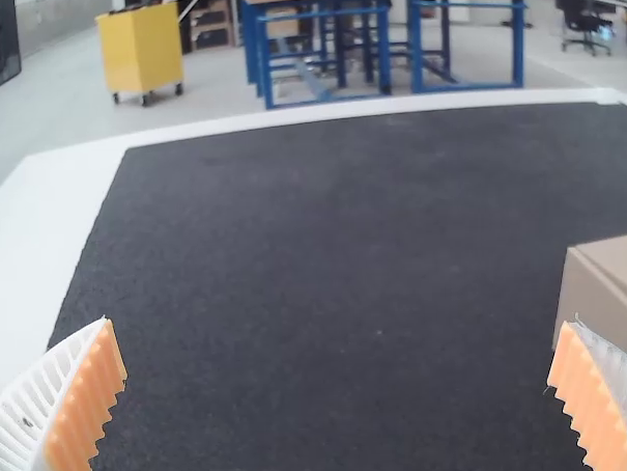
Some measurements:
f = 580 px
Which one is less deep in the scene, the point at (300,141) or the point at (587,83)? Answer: the point at (300,141)
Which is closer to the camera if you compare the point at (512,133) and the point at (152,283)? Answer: the point at (152,283)
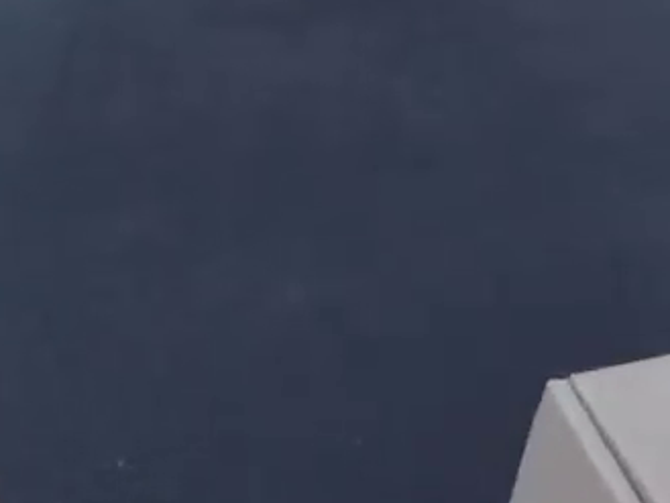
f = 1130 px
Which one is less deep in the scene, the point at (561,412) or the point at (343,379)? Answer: the point at (561,412)
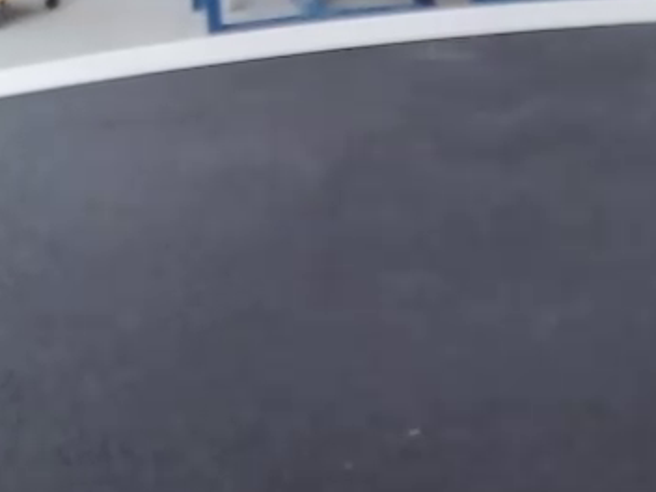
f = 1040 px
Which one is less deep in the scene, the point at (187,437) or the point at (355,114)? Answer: the point at (187,437)
